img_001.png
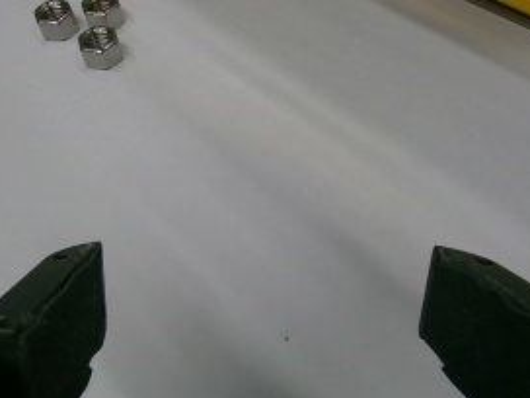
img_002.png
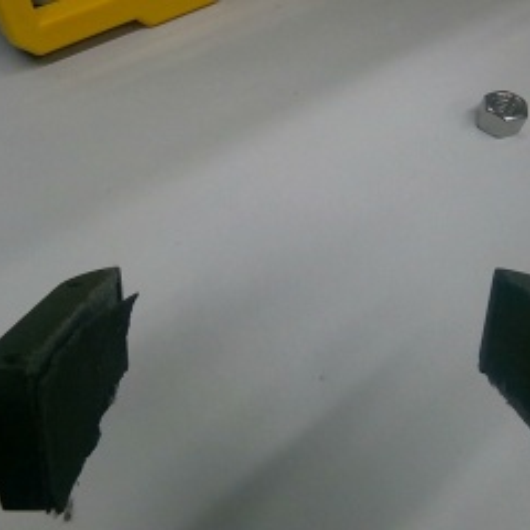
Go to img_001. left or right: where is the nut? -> left
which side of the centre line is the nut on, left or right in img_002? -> right
